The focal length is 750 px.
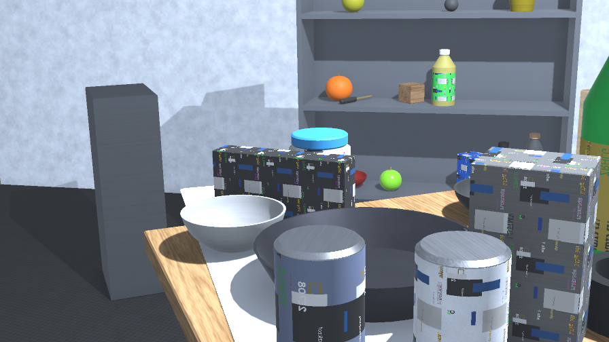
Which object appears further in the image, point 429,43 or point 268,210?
point 429,43

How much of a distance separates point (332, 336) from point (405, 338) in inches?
4.22

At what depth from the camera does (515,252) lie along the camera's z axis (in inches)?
24.47

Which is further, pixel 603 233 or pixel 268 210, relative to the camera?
pixel 268 210

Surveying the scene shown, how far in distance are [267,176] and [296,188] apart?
43 millimetres

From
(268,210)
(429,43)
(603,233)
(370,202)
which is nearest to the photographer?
(603,233)

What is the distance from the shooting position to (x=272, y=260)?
802mm

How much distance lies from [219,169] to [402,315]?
1.228 ft

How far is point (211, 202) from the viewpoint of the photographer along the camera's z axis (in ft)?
3.10

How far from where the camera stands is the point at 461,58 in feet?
7.38

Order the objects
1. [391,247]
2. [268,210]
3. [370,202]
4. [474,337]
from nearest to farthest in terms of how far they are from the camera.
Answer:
[474,337] → [391,247] → [268,210] → [370,202]

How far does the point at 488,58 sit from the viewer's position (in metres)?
2.23

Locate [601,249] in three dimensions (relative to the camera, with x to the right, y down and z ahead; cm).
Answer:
(30.1, 8.0, 75.9)

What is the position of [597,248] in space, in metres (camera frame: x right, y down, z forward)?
(0.298, 0.079, 0.761)

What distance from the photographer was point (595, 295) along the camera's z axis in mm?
668

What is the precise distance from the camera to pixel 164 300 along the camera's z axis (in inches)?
112.59

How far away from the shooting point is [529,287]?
0.62 m

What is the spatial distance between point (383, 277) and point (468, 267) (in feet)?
0.82

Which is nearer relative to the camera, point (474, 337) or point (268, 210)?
point (474, 337)

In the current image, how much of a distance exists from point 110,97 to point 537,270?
90.04 inches

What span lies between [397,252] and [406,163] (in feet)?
5.02

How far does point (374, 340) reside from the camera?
66.6 centimetres

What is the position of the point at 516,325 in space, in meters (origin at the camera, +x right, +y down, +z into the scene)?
(0.180, 0.132, 0.636)
